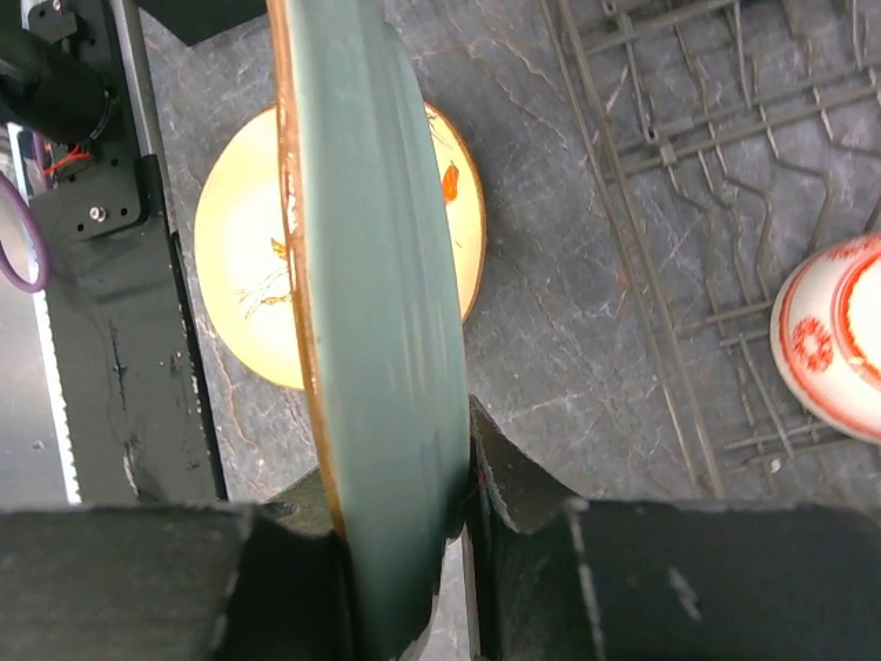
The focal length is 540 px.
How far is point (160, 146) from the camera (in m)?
0.412
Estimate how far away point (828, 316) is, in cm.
26.2
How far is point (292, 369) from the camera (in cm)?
35.0
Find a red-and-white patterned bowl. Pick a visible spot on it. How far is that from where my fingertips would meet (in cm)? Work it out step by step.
Where the fingertips would meet: at (430, 407), depth: about 14.9 cm
Red-and-white patterned bowl: at (828, 309), depth: about 26.3 cm
Forward = object depth - fingertip depth = 26.3 - 14.9 = 11.4 cm
Right of the fingertips: about 19.4 cm
Down from the fingertips: about -3.2 cm
Straight-line distance = sqrt(forward^2 + right^2 + down^2) = sqrt(11.4^2 + 19.4^2 + (-3.2)^2) = 22.7 cm
